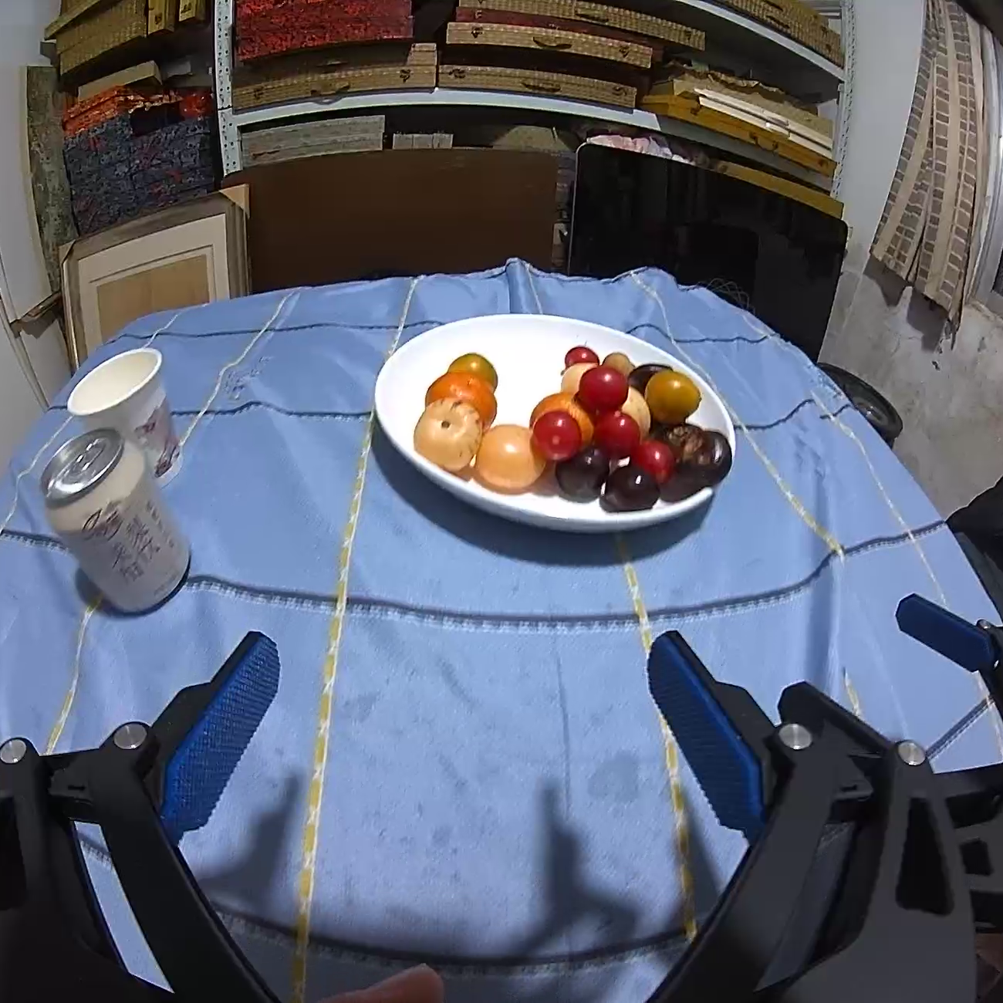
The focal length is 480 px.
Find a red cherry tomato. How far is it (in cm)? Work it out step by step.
Position in the image: (616, 433)
Edges: (600, 417), (634, 450)
Span in the image = sqrt((634 - 600)^2 + (450 - 417)^2) = 47 px
Physical span ≈ 2.9 cm
Depth = focal length * physical span / span in the image = 480 * 2.9 / 47 = 29.6 cm
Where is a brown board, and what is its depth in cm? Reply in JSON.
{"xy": [342, 217], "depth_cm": 105.0}
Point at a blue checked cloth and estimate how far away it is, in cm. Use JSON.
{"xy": [497, 823], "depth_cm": 16.3}
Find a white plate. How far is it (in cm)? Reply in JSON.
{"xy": [527, 346], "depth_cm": 40.4}
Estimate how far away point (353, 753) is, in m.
0.182
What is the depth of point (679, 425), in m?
0.298
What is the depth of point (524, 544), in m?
0.267
